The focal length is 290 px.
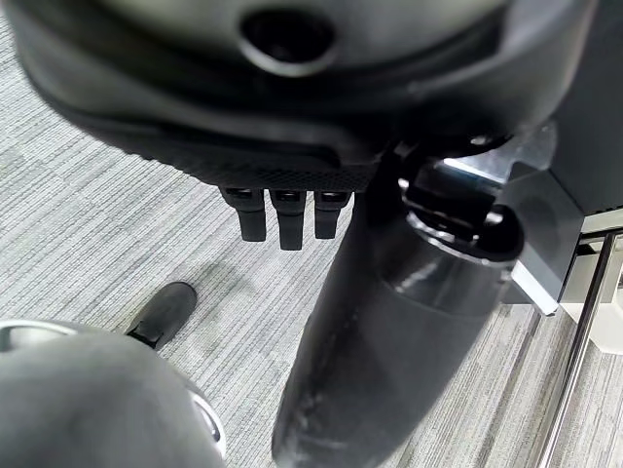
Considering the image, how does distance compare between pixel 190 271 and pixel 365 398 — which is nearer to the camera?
pixel 365 398

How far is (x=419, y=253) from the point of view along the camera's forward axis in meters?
0.061

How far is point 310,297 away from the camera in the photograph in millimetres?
658

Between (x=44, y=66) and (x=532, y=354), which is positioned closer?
(x=44, y=66)

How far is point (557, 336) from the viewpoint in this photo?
93.8 centimetres

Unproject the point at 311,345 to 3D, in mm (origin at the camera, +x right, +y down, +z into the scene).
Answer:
(-4, 29, 84)

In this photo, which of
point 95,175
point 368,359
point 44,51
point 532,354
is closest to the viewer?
point 44,51

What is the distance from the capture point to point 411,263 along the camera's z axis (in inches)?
2.44

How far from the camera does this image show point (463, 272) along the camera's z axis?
6.0 centimetres

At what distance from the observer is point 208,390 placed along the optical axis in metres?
0.553

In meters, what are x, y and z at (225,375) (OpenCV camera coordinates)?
(-0.193, 0.251, 0.567)

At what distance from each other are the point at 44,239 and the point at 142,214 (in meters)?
0.153

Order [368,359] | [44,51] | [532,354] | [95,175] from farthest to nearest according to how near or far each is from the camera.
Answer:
[532,354] → [95,175] → [368,359] → [44,51]

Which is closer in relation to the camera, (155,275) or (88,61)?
(88,61)

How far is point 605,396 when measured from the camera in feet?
3.255

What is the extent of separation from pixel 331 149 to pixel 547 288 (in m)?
0.837

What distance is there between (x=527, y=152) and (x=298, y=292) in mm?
610

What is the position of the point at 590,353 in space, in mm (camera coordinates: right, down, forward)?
(899, 368, 992)

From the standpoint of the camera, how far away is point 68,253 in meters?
0.507

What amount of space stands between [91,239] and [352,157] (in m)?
0.621

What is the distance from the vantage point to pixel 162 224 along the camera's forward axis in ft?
1.858

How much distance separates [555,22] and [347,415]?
0.303 feet

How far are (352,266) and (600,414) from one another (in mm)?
1392
